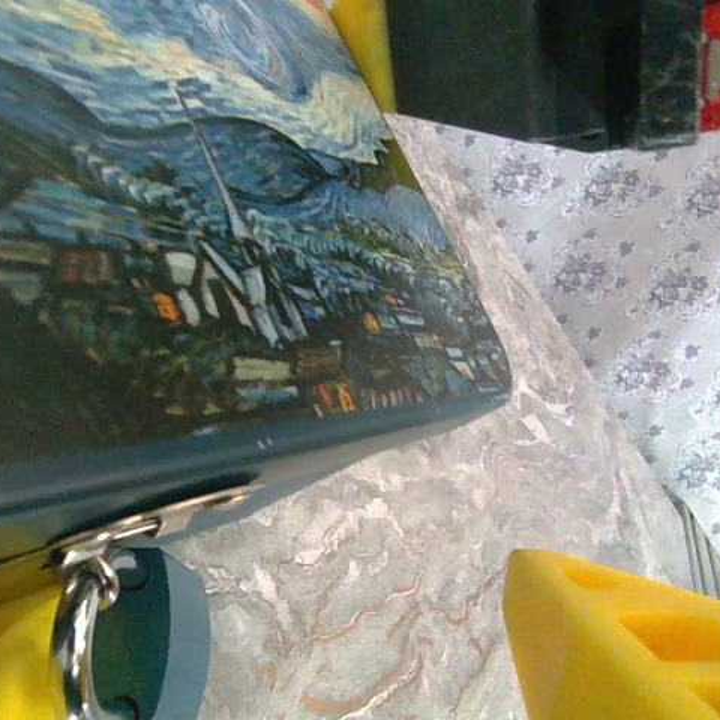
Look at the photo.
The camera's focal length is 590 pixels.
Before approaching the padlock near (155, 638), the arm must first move 2.4 cm left and 0.2 cm down.
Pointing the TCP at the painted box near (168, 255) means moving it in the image up.
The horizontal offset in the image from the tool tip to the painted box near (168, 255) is 1.4 cm left.
